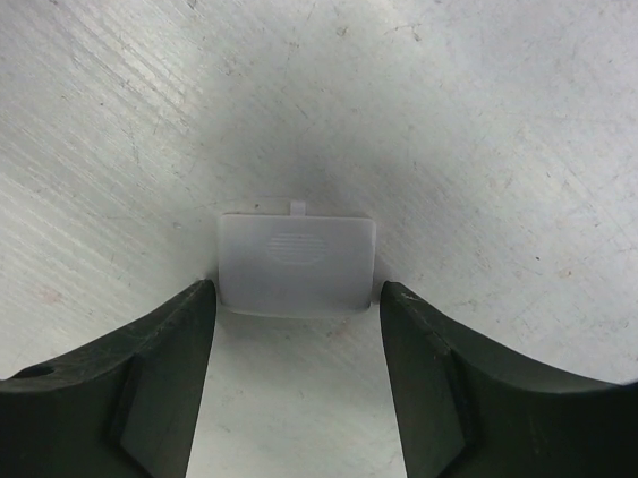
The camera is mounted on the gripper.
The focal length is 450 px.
Question: Tell me if point (x=601, y=242) is nearer to the camera than 6 centimetres.
a. Yes b. No
Answer: b

Question: Determine whether point (x=384, y=317) or point (x=78, y=34) is closer to the camera.
a. point (x=78, y=34) b. point (x=384, y=317)
Answer: a

Question: How far does point (x=384, y=317) sit from point (x=14, y=191)?
a. 25 centimetres b. 12 centimetres c. 53 centimetres
Answer: b

Question: Is point (x=417, y=103) more distant from the camera than 20 centimetres?
a. No b. Yes
Answer: a

